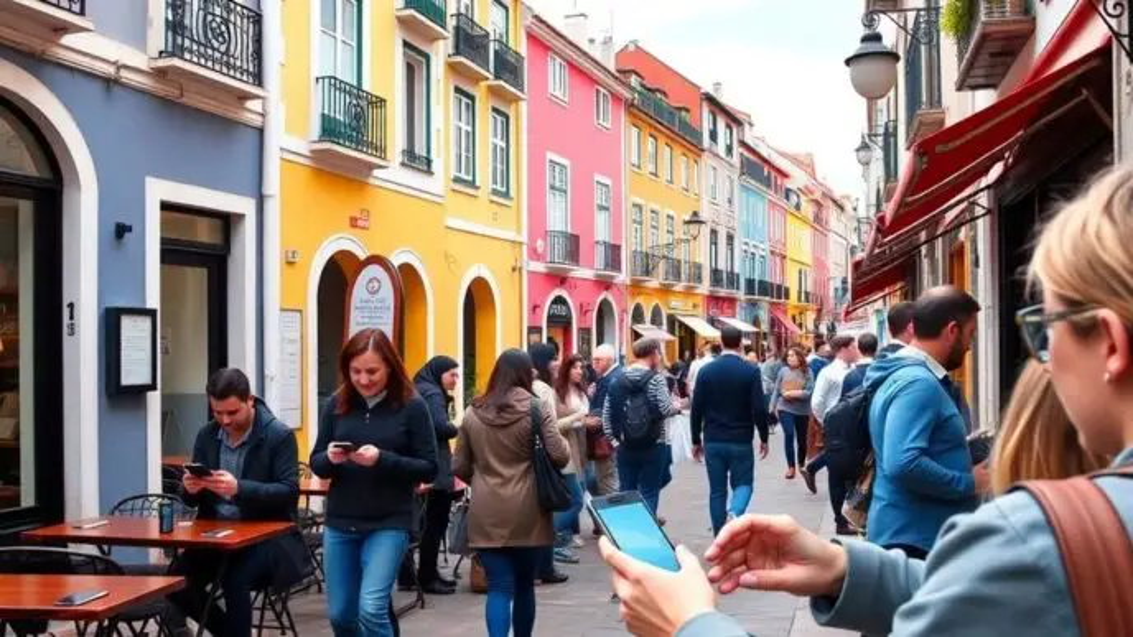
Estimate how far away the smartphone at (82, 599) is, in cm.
468.0
